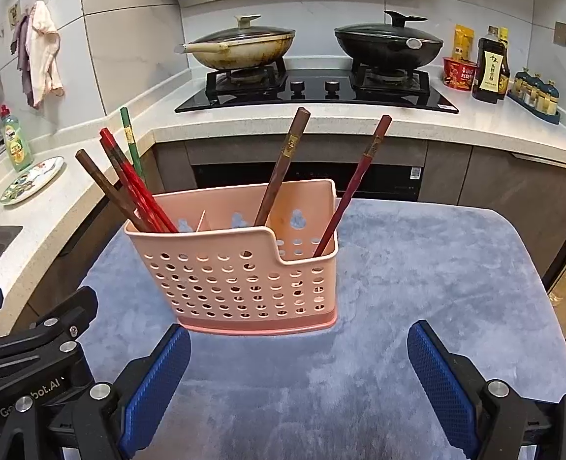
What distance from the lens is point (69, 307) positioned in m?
0.118

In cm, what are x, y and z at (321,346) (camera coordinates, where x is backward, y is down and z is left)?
(-29.7, 12.0, -3.9)

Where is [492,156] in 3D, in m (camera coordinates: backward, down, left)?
(-0.618, -0.192, -0.519)

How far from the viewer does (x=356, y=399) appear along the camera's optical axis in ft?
0.812

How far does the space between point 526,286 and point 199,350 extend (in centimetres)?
42.5

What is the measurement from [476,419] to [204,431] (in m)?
0.260

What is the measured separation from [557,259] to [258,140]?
113.2cm

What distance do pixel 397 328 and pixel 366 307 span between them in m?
0.044

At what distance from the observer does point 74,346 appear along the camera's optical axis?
0.084 m

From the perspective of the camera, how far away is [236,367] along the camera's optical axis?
0.948 feet

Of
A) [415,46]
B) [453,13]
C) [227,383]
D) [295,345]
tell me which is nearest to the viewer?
[227,383]

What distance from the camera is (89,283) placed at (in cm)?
40.1

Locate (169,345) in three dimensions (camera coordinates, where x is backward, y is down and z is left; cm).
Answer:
(-10.1, 4.2, 4.2)

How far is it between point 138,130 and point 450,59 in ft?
3.361

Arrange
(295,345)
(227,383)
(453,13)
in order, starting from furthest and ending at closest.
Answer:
(453,13)
(295,345)
(227,383)

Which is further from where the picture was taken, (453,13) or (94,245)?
(453,13)

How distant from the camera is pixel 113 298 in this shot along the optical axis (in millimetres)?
376

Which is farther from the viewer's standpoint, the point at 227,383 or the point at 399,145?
the point at 399,145

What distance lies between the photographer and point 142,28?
2.475 feet

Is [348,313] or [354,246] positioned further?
[354,246]

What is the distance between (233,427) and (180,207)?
220 millimetres

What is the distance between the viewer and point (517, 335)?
26.2cm

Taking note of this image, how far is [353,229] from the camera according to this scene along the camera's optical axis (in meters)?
0.432
